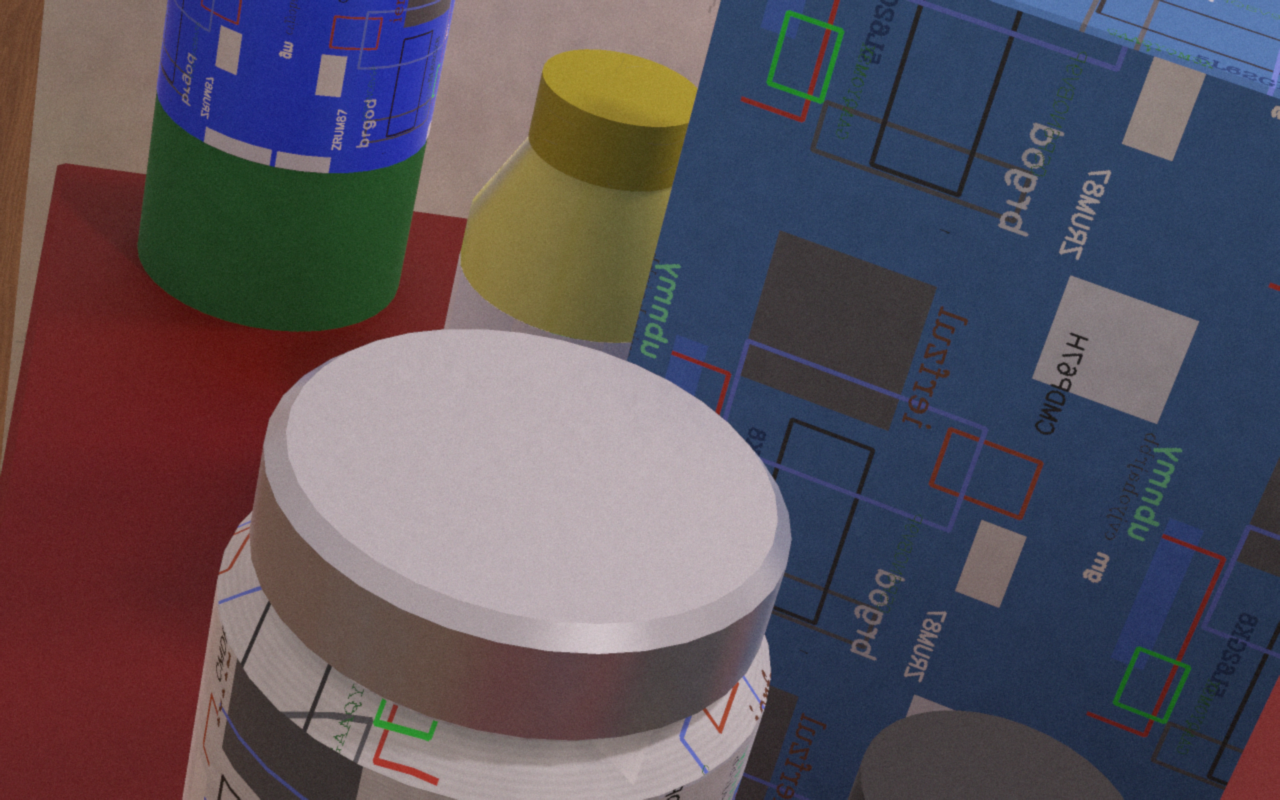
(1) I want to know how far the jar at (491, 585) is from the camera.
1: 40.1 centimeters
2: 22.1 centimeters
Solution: 2: 22.1 centimeters
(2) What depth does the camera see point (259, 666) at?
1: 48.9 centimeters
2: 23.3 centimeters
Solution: 2: 23.3 centimeters
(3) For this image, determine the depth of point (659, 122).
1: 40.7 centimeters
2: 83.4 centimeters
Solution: 1: 40.7 centimeters
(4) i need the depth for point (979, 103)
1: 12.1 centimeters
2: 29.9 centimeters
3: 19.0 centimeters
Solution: 2: 29.9 centimeters
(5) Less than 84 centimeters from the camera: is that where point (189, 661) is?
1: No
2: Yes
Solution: 2: Yes
